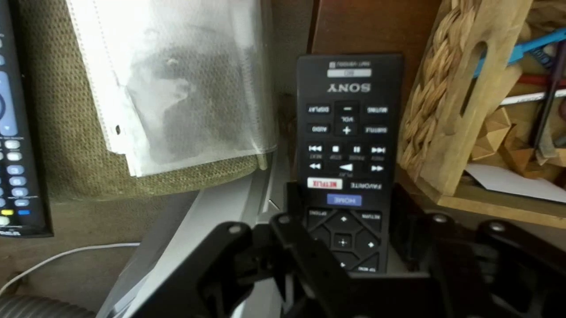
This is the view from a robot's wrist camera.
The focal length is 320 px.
| the surface at (404, 144)/the surface at (354, 85) farther from lens | surface at (404, 144) |
| the surface at (507, 163)/the black Sony remote seen at (349, 119) farther from lens | surface at (507, 163) |
| the surface at (242, 231)/the surface at (317, 155) farther from lens | surface at (317, 155) |
| the surface at (153, 126)/the surface at (462, 251) farther from lens | surface at (153, 126) |
| d(the surface at (354, 85), the black Sony remote seen at (349, 119)) (inches) | 0.6 |
| the surface at (153, 126) → the surface at (462, 251) length (inches) | 7.9 |
